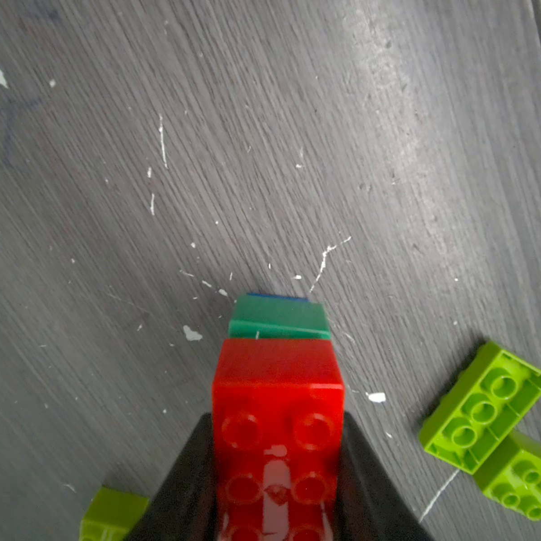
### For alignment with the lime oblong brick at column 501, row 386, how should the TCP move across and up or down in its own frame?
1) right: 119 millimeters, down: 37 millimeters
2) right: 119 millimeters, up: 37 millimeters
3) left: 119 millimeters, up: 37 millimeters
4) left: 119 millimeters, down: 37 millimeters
1

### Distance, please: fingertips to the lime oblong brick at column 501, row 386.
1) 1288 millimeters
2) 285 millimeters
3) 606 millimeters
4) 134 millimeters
4

